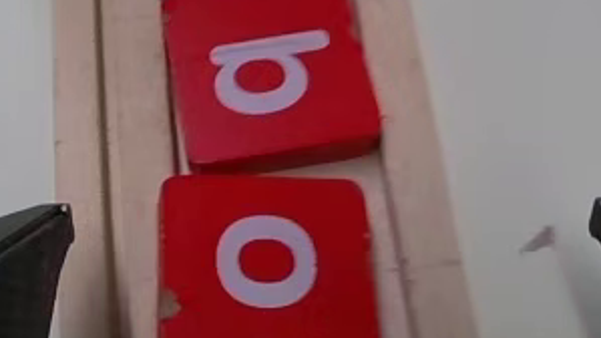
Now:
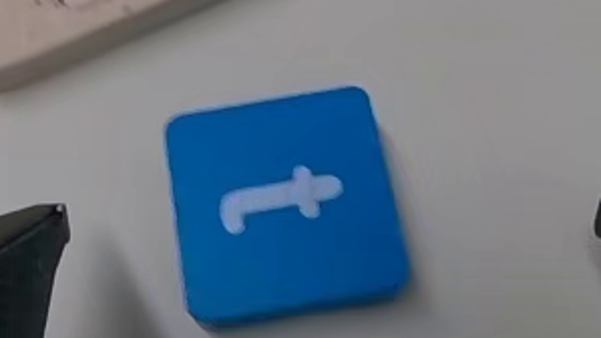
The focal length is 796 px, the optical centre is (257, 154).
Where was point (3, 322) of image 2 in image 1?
on the gripper
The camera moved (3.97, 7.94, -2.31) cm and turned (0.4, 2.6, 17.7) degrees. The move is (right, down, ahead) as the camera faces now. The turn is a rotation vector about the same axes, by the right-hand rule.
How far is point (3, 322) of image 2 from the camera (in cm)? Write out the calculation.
In image 1: it moves with the camera, so can't triangulate
Depth by eye ≈ 7.9 cm
